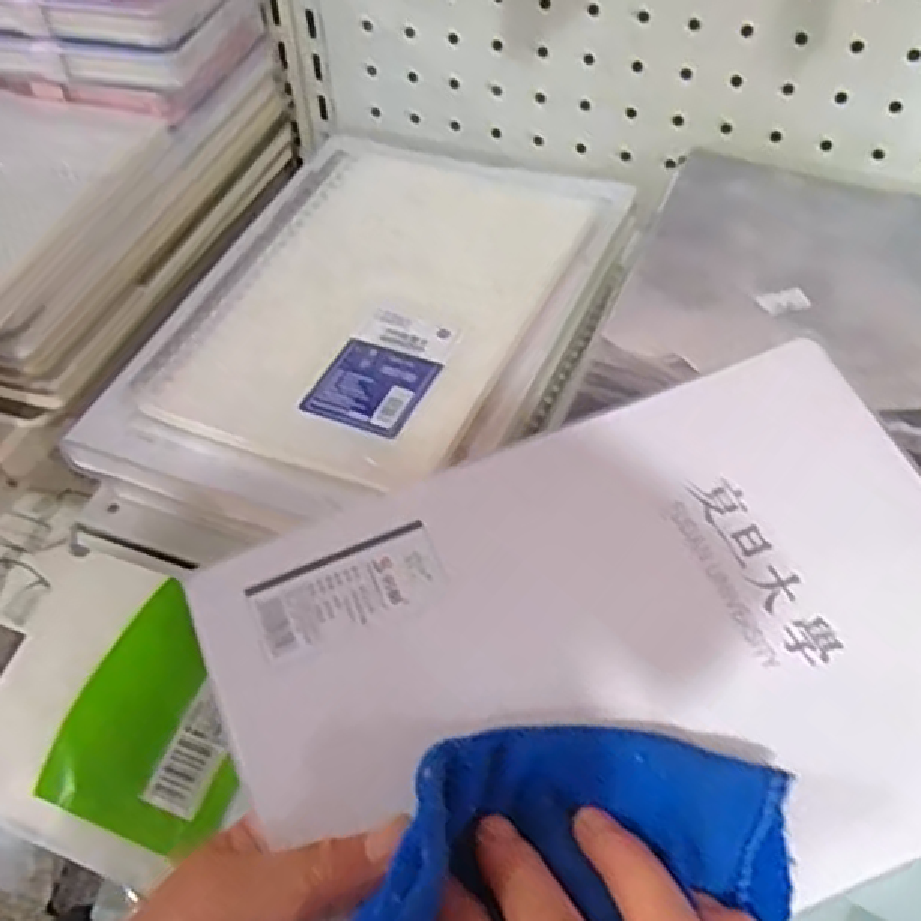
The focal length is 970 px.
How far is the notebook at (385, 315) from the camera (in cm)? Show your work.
Opposite edges: (137, 403), (631, 192)
True size ≈ 26.2 cm
Size in pixels = sqrt((631 - 137)^2 + (403 - 192)^2) = 537 px
Depth = focal length * true size / size in pixels = 970 * 26.2 / 537 = 47.3 cm
